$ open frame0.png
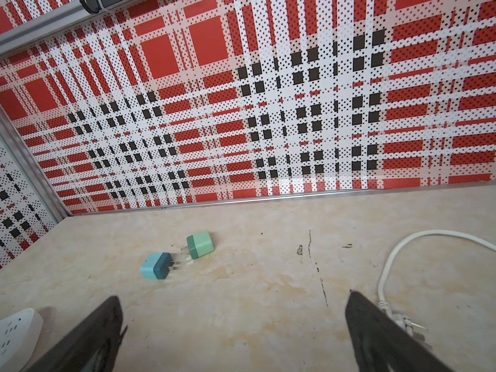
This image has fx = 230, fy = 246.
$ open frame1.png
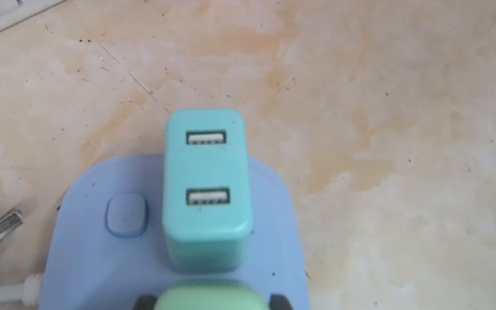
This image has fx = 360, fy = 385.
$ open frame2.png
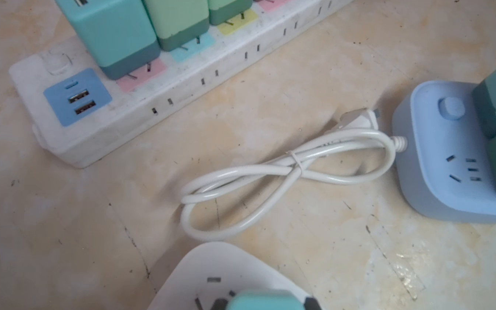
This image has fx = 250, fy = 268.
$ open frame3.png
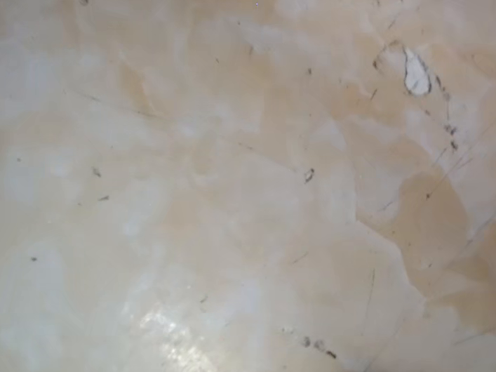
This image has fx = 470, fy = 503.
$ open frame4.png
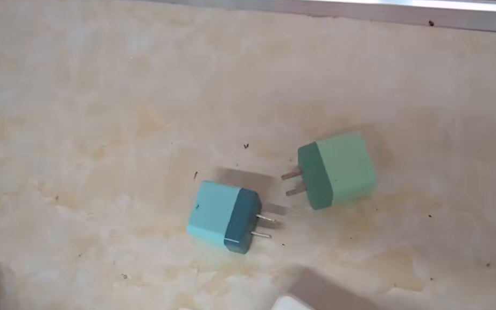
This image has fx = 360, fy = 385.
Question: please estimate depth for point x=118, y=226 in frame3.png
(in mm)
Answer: 168

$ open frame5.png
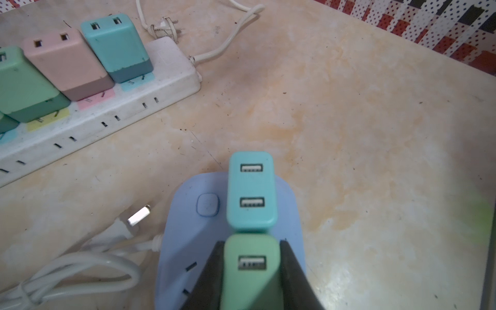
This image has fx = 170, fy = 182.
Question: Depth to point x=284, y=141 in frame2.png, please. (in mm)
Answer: 198

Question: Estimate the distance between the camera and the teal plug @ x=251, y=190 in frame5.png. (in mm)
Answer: 87

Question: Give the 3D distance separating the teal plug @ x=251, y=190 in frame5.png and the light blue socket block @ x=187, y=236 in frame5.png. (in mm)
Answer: 64

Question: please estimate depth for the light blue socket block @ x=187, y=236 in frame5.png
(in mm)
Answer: 118

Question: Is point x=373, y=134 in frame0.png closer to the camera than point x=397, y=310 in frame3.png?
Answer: No.

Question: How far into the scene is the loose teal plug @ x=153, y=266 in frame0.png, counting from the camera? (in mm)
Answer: 395

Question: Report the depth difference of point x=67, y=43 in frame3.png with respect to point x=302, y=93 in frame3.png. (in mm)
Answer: 32

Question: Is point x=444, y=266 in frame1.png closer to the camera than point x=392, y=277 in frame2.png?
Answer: No.

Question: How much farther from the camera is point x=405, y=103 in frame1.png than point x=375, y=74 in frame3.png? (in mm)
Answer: 67

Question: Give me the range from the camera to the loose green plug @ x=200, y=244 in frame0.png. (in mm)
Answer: 423

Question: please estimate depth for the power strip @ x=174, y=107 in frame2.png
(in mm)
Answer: 202

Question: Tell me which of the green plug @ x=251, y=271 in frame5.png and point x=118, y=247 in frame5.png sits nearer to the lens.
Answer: green plug @ x=251, y=271 in frame5.png

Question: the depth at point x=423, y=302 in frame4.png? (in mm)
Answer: 232

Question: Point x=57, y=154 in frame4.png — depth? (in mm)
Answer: 335

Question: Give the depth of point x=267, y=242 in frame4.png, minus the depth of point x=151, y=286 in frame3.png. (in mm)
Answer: 106

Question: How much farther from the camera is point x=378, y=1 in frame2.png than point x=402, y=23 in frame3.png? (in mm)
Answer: 105

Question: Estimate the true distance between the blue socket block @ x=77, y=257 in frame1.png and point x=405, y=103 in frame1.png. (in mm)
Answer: 188

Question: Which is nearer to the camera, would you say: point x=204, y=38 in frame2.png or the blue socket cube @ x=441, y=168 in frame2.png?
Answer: blue socket cube @ x=441, y=168 in frame2.png

